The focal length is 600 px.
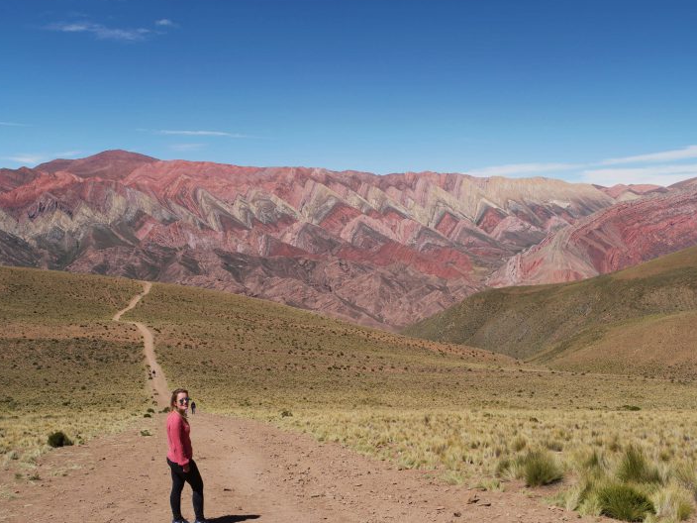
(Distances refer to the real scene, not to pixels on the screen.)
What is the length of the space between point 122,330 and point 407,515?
2575 inches

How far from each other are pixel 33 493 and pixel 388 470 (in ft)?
25.8

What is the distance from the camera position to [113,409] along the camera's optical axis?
33.2 metres

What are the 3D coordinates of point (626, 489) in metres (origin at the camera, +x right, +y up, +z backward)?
(4.70, -3.88, -10.20)

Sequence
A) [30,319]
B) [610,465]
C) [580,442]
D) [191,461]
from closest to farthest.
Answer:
[191,461] < [610,465] < [580,442] < [30,319]

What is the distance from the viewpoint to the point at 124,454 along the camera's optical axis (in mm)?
17600

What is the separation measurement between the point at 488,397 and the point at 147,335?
41.5m

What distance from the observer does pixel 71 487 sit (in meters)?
13.3

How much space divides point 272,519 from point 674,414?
70.6 ft

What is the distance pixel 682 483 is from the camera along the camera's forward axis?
1087 cm

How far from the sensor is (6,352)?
5714 cm

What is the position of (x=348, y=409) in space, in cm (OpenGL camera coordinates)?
(2, -844, -3412)

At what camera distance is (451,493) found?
12.0 m

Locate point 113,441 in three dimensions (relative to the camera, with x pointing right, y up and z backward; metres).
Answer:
(-7.89, -6.05, -20.05)

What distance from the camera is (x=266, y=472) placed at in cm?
1440

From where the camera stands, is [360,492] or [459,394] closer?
[360,492]

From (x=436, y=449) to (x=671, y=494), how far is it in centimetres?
673

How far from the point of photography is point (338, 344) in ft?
257

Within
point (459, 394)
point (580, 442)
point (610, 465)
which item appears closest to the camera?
point (610, 465)

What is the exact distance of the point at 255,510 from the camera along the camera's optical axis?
11134mm

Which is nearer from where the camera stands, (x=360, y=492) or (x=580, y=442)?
(x=360, y=492)

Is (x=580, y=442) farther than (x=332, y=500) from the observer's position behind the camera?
Yes

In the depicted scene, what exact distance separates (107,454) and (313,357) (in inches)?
1947
